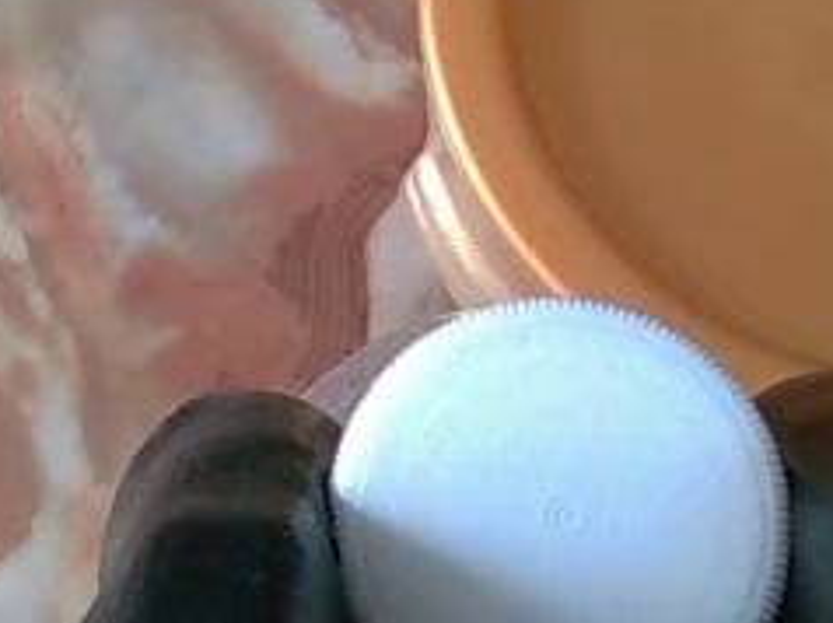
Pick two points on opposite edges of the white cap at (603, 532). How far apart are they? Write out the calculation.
Actual span ≈ 2.6 cm
Edge pixels: (337, 532), (782, 532)
Span in the image = 782 - 337 = 445 px
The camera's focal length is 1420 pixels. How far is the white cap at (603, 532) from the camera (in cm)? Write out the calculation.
Depth = focal length × actual span / span in the image = 1420 × 2.6 / 445 = 8.3 cm
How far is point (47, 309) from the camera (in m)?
0.23
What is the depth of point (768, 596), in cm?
8.2
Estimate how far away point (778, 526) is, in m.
0.08
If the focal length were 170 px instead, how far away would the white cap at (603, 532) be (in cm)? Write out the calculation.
Depth = focal length × actual span / span in the image = 170 × 2.6 / 445 = 1.0 cm
